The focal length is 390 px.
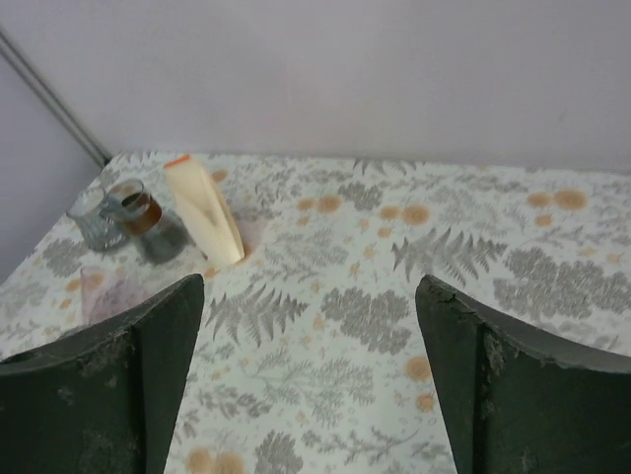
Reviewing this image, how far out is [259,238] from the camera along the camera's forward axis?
650 mm

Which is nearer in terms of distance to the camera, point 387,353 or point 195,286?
point 195,286

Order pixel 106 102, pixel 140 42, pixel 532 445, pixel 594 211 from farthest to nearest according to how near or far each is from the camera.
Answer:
1. pixel 106 102
2. pixel 140 42
3. pixel 594 211
4. pixel 532 445

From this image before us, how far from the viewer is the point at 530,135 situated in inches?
22.66

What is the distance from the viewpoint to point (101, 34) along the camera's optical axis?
68.1 cm

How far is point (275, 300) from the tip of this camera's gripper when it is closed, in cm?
42.6

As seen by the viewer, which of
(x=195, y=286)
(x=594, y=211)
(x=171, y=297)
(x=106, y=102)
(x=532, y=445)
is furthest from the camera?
(x=106, y=102)

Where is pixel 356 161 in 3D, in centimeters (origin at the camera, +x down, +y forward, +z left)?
(-14.1, 70.9, -7.8)

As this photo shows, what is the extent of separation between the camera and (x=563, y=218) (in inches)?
20.91

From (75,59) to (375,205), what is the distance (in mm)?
653

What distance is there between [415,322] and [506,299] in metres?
0.116

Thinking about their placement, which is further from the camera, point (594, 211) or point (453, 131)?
point (453, 131)

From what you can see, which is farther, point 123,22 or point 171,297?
point 123,22

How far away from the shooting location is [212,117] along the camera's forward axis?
0.758m

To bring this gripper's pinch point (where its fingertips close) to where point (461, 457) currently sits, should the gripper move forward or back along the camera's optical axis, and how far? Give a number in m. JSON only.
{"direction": "back", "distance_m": 0.042}

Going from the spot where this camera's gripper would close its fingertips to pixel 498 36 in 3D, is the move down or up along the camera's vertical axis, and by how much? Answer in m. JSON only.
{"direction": "up", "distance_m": 0.273}

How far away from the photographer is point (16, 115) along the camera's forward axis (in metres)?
0.794

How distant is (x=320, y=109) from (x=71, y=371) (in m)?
0.643

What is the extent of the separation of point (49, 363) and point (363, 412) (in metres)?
0.425

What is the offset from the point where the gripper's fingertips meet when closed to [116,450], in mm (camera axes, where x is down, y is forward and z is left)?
(29, -65, 41)

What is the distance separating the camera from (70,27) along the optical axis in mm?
690

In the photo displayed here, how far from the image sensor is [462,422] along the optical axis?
10.6 cm

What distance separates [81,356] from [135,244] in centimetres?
62.6

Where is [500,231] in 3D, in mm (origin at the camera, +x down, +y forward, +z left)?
(-10, 544, -264)

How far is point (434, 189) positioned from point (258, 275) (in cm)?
31.2

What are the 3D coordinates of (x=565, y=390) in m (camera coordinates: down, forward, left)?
(0.025, 0.063, -0.041)

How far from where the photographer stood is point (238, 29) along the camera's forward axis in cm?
59.0
